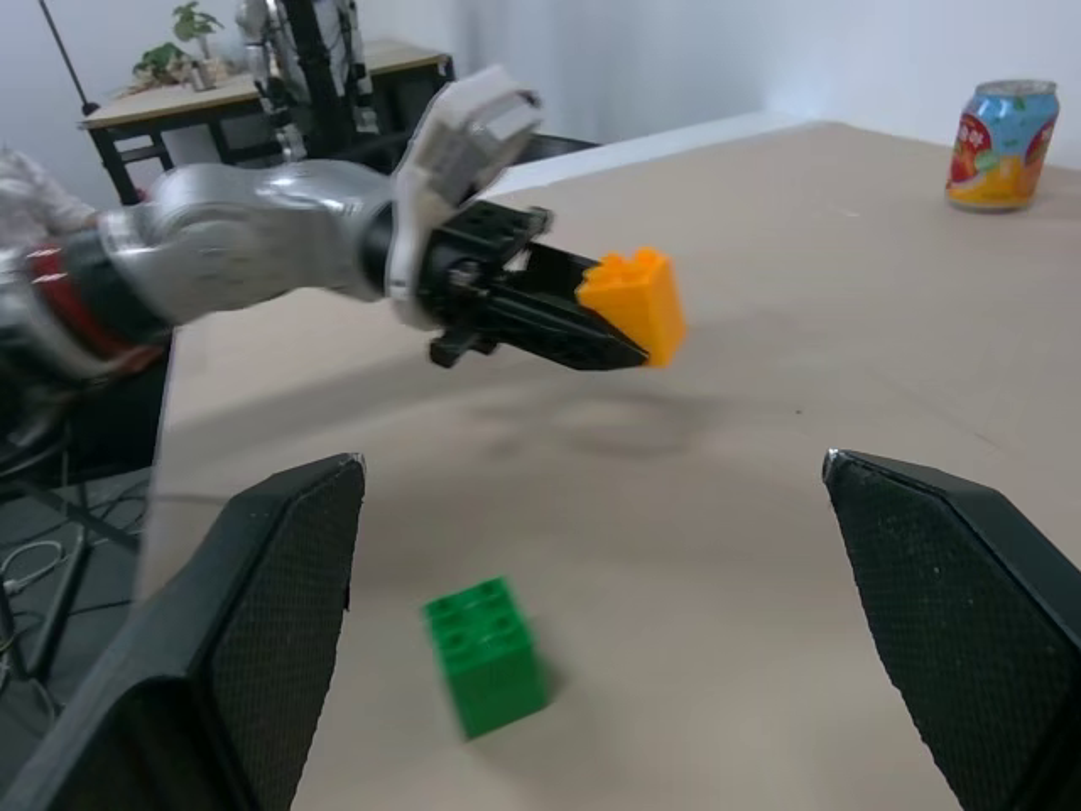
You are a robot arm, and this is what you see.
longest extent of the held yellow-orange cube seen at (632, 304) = 0.047 meters
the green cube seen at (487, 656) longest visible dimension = 0.044 meters
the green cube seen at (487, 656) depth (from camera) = 0.202 meters
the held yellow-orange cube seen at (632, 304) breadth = 0.033 meters
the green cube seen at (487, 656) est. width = 0.028 meters
